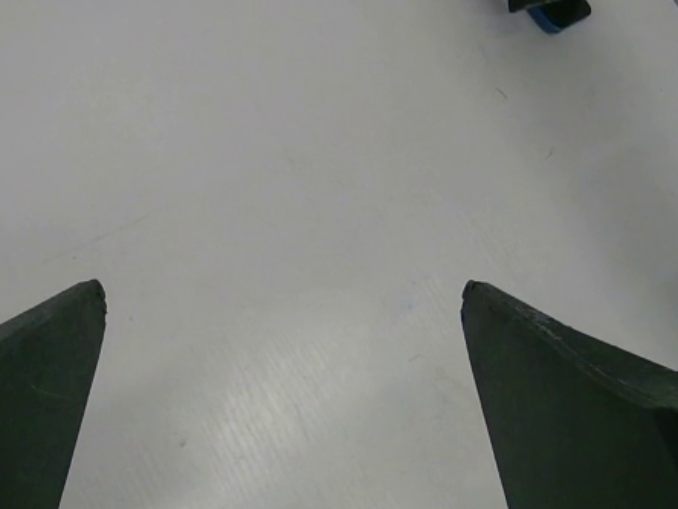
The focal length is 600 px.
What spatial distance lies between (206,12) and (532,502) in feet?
1.442

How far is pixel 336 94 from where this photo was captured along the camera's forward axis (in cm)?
47.9

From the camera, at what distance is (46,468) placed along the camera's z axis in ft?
0.373

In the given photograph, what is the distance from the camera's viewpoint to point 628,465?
82mm

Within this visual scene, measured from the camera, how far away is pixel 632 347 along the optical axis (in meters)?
0.510

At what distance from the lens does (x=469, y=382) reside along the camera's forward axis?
0.448 meters

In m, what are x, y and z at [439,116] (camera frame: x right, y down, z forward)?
(0.083, -0.116, 0.509)

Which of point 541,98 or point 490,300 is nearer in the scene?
point 490,300

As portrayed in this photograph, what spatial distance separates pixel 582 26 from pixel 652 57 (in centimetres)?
8.6

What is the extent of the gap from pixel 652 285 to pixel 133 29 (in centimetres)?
47.8

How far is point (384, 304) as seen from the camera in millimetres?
441

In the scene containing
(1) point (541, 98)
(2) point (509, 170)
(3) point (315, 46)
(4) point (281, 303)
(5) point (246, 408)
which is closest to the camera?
(5) point (246, 408)

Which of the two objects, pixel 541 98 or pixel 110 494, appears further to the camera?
pixel 541 98

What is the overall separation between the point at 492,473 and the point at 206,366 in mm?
214

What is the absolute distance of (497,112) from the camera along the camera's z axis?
0.533 metres

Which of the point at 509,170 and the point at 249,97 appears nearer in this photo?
the point at 249,97

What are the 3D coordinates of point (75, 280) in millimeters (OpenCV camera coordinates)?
(-167, 17, 368)

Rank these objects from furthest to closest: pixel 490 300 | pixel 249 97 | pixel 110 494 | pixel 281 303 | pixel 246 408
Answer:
pixel 249 97, pixel 281 303, pixel 246 408, pixel 110 494, pixel 490 300

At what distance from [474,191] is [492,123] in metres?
0.073

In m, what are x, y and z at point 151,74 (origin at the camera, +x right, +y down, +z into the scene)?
(-0.138, -0.133, 0.426)

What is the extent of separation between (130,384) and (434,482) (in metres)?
0.213

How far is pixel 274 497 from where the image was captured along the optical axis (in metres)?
0.377

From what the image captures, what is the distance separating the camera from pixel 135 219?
0.393 metres
